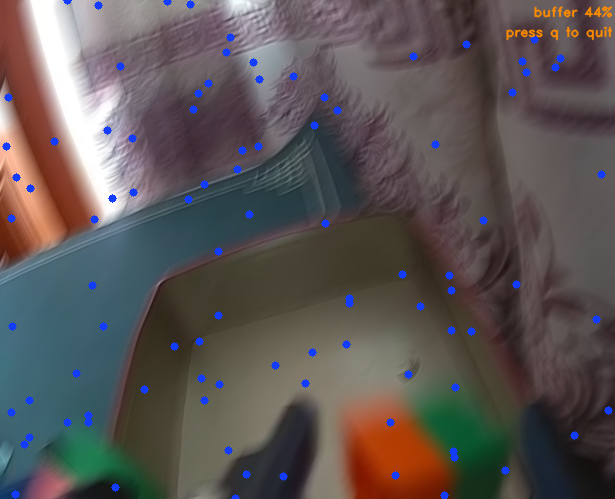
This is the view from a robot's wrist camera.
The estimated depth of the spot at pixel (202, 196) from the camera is 56.7 centimetres.
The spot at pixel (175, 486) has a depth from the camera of 23.4 centimetres.
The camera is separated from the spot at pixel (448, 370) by 24.7 centimetres.
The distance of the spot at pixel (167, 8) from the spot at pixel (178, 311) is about 39.2 centimetres.
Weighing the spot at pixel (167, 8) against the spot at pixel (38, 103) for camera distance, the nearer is the spot at pixel (167, 8).
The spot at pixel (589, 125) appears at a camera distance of 6.2 centimetres.
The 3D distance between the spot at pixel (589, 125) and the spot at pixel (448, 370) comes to 20.8 centimetres.
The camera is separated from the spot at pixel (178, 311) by 32.0 centimetres.
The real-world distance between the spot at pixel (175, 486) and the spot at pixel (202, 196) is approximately 38.8 centimetres.
